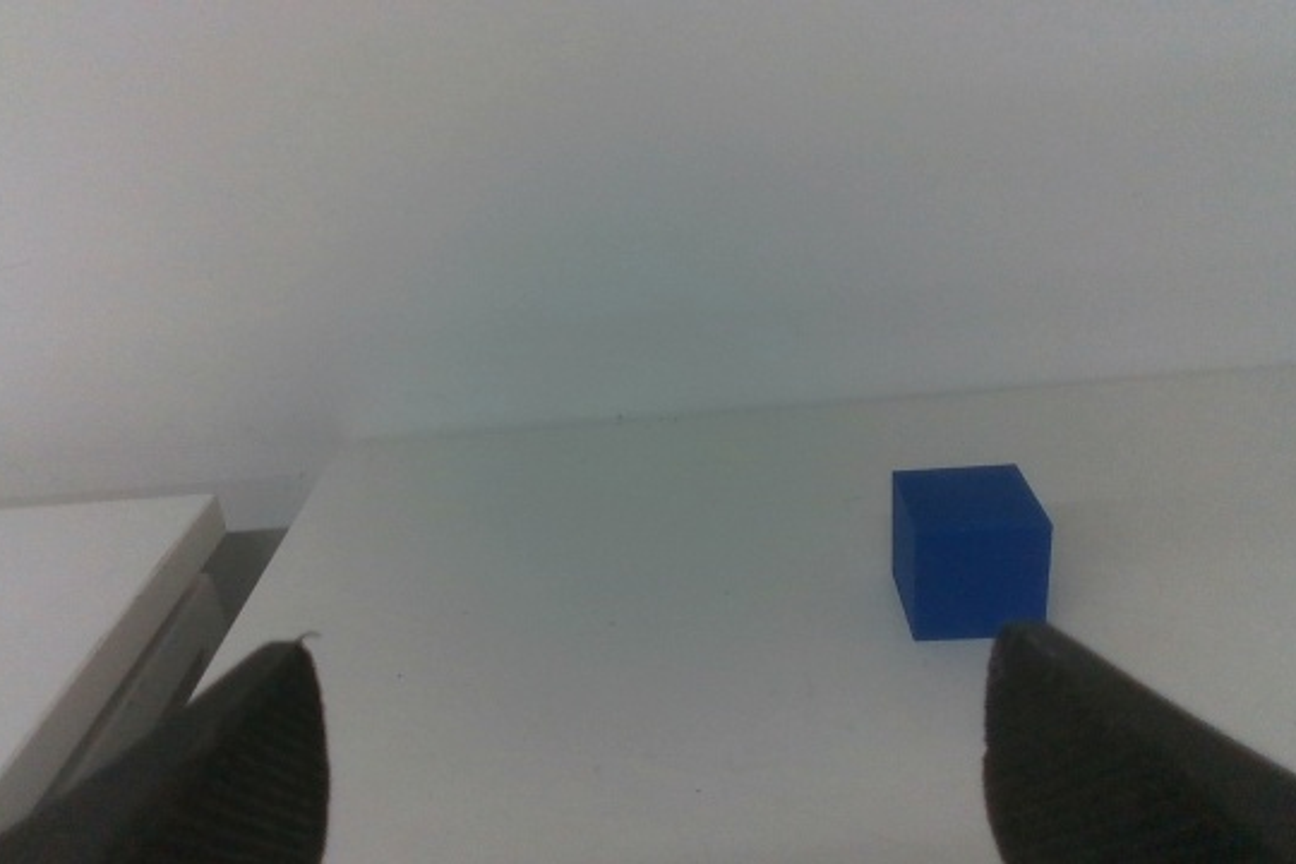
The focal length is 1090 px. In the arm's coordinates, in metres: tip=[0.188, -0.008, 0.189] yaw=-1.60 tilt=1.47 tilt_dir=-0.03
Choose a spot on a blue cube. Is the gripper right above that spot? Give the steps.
Blue cube: at (968, 514)
Going straight down, the gripper lands: below the image
Error right in the image ≈ 0.121 m
Error up in the image ≈ 0.254 m
Image right, in the arm's axes = (cos(yaw), sin(yaw)) = (cos(-1.60), sin(-1.60)) = (-0.029, -1.000)
Image up, in the arm's axes = (-sin(yaw), cos(yaw)) = (1.000, -0.029)
Move = error right × image right + error up × image up = 0.121 × (-0.029, -1.000) + 0.254 × (1.000, -0.029) = (0.250, -0.128) m
New position = tip + move = (0.188, -0.008) + (0.250, -0.128) = (0.438, -0.136) m
Distance to move = √(0.250² + (-0.128)²) = 0.281 m
Lined up (within 0.02 m)? 0.281 ≥ 0.02, so no
